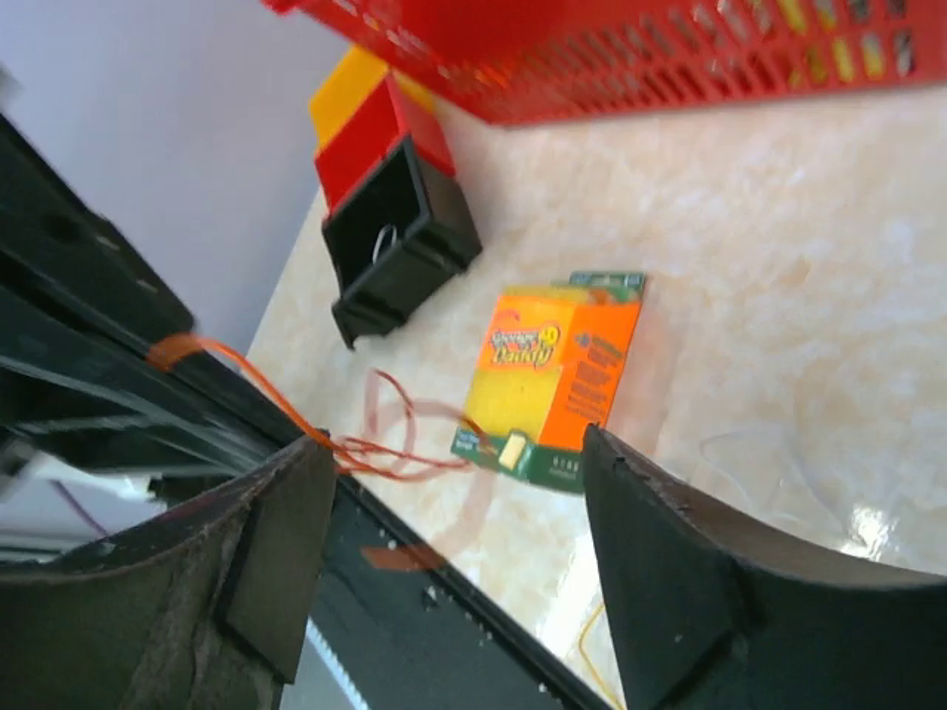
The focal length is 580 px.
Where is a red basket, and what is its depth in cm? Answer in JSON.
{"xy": [511, 59], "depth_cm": 42.4}
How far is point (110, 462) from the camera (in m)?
0.169
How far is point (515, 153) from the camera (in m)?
0.549
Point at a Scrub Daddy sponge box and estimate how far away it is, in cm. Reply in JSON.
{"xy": [554, 351], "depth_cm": 35.8}
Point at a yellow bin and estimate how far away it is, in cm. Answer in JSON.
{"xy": [360, 70], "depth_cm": 71.3}
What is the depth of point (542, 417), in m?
0.350
